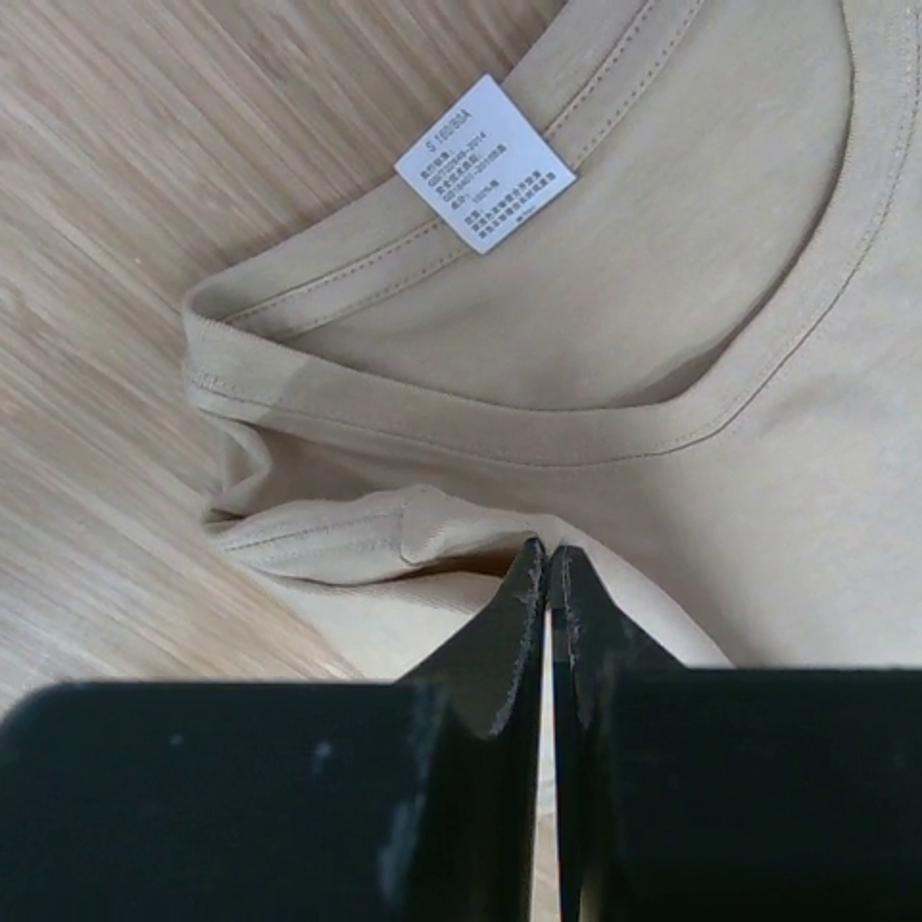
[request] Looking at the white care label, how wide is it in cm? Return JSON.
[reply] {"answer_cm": 3.1}
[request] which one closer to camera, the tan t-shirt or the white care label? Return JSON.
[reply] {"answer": "white care label"}
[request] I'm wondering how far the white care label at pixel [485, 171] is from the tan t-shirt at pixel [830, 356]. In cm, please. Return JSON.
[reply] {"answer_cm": 11.2}
